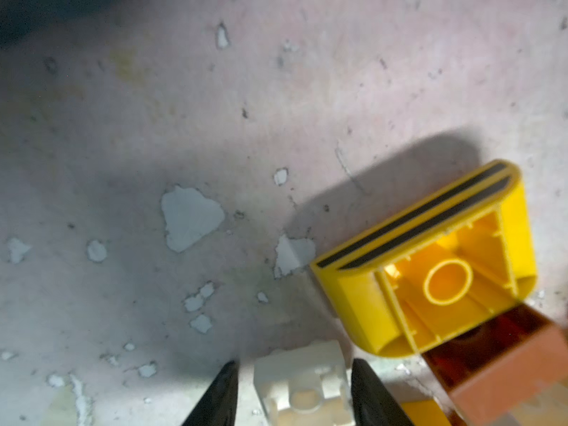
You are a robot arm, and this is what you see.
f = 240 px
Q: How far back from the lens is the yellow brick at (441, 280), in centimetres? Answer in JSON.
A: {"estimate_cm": 6}
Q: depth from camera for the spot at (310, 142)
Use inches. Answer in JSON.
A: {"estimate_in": 3}
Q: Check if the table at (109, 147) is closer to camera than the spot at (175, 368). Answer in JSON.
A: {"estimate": true}
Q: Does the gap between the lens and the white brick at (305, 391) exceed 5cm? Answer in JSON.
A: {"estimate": true}
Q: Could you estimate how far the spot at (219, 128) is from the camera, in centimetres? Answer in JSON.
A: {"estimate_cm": 7}
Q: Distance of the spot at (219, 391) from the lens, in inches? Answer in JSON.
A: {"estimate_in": 3}
